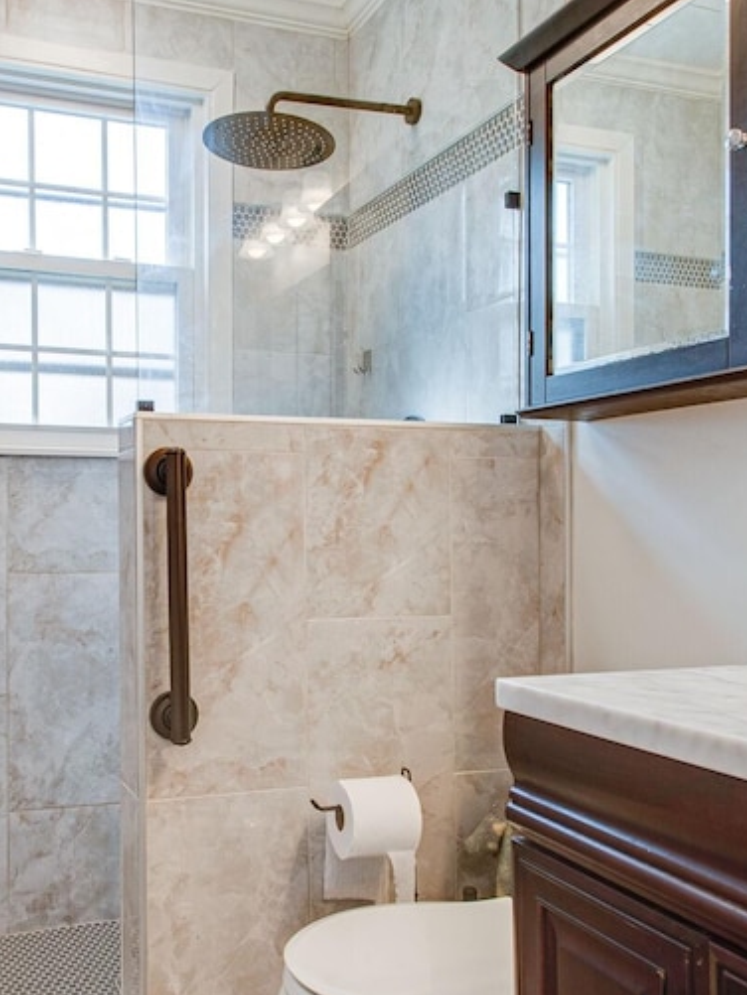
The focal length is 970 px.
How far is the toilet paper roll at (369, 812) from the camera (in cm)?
173.2
